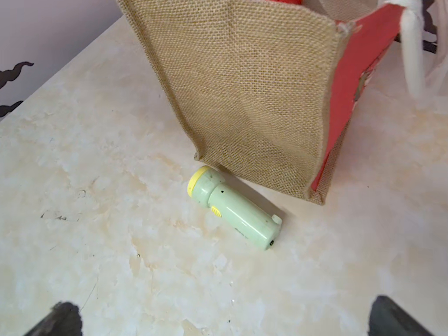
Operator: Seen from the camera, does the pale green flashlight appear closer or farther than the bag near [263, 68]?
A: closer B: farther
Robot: B
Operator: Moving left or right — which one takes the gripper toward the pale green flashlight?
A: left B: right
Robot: A
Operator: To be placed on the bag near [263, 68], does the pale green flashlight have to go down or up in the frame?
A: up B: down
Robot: A
